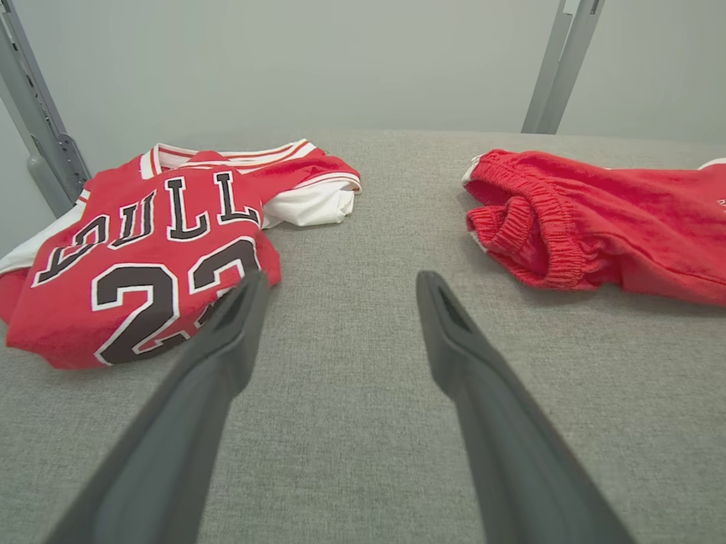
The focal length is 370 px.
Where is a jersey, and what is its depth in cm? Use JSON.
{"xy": [147, 251], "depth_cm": 20.6}
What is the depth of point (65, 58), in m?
0.704
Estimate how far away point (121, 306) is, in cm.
18.2
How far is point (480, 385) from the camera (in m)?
0.071
